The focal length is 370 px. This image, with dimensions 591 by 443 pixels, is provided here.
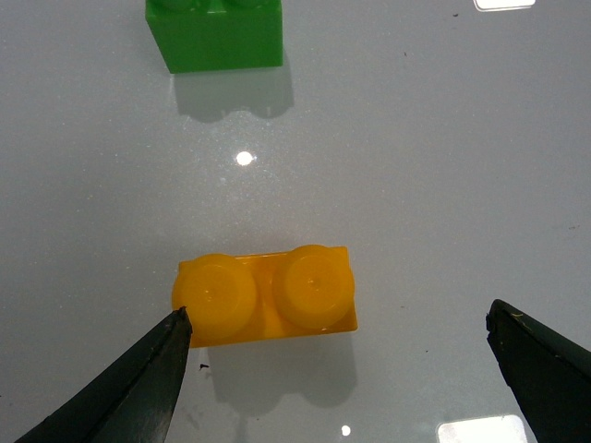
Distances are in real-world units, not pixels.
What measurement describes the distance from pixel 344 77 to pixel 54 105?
16.3 cm

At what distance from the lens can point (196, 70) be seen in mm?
204

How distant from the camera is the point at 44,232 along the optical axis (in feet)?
0.597

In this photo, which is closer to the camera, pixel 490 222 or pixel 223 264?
pixel 223 264

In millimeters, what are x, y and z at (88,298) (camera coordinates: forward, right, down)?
(174, -99, 34)

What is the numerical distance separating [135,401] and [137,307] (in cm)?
10.9

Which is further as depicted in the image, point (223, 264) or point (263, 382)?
point (263, 382)

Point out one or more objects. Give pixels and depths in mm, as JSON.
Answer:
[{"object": "yellow block", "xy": [266, 295], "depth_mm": 122}, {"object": "green brick", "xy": [214, 35], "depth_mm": 181}]

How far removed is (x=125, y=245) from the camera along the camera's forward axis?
7.13 inches

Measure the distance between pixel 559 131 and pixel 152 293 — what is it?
237 mm

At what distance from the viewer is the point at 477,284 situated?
183 mm

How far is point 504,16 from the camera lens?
230 mm

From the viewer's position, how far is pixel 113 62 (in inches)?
8.23

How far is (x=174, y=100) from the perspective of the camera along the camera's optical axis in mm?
204

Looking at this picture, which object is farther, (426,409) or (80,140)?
(80,140)

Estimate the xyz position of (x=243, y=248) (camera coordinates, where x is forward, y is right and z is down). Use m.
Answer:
(0.182, -0.026, 0.011)

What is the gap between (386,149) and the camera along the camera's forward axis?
7.89 inches

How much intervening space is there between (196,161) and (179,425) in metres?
0.126
